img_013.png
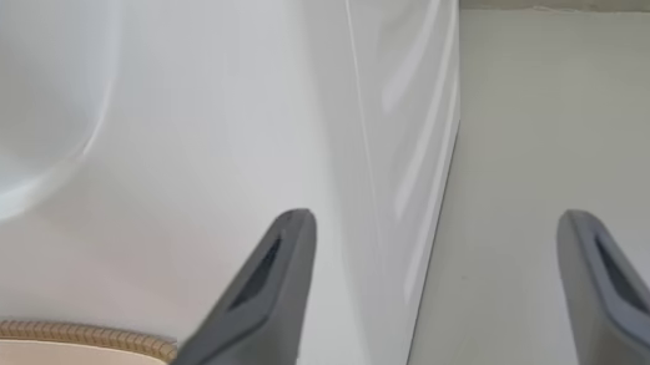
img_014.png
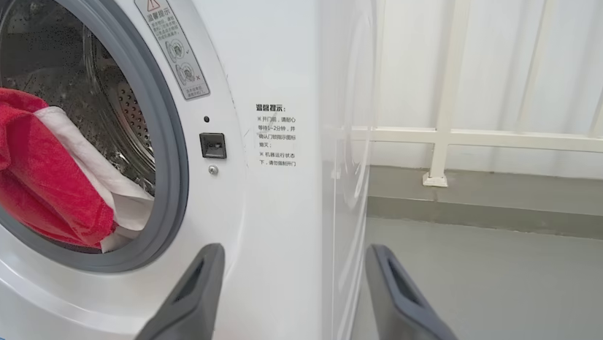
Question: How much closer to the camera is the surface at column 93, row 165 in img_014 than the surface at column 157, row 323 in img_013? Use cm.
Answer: 11 cm

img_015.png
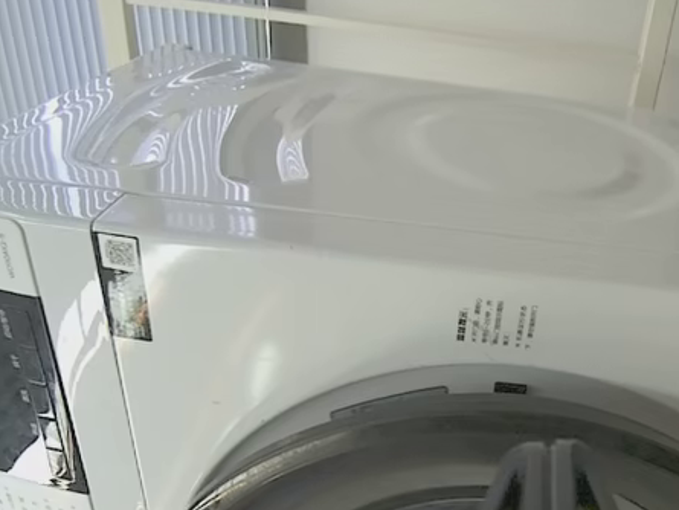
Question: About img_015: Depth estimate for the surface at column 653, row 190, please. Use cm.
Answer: around 59 cm

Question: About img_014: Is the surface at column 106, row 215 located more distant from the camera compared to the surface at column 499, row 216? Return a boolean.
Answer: false

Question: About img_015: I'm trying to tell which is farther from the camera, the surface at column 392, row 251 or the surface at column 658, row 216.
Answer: the surface at column 658, row 216

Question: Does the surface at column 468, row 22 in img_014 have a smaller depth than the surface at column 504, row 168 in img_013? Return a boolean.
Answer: false

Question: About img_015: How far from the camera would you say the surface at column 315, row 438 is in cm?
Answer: around 45 cm

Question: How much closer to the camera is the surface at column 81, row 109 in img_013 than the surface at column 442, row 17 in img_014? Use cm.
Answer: 81 cm

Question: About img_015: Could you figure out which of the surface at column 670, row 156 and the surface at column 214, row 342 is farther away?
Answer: the surface at column 670, row 156

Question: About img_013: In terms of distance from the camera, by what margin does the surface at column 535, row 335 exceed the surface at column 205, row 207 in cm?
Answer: around 22 cm

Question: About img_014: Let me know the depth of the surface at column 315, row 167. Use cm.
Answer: around 28 cm

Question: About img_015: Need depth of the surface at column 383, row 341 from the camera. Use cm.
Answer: around 47 cm

